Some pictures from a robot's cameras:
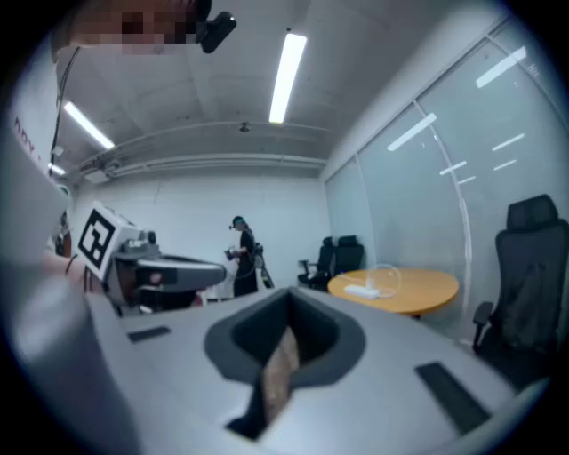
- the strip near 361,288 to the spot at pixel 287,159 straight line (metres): 2.40
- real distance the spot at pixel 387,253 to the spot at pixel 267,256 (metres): 2.05
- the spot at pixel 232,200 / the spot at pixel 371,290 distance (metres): 2.73
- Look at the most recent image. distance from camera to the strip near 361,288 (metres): 0.76
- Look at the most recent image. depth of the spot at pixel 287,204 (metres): 2.84
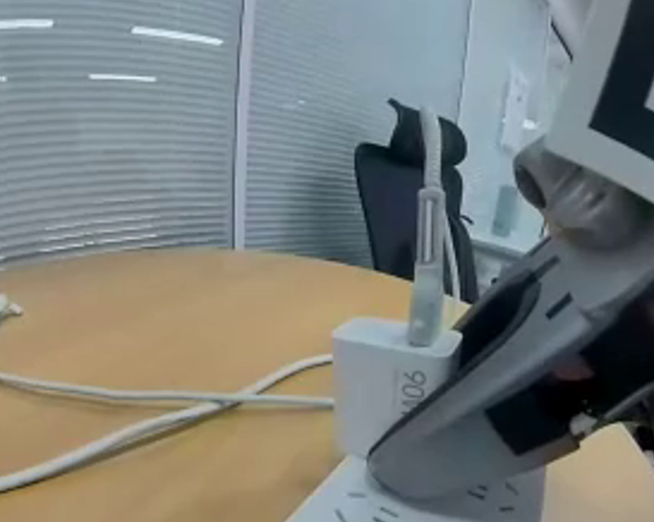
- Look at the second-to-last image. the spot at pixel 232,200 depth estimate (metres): 2.65
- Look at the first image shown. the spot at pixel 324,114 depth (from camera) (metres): 2.25
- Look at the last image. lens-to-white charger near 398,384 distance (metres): 0.13
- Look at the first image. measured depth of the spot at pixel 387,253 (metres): 1.38
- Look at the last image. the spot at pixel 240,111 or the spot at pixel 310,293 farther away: spot at pixel 240,111
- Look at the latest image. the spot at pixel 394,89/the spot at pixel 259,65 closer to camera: spot at pixel 259,65
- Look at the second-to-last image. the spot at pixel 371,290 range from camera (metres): 0.70
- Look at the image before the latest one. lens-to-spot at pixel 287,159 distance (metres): 2.43
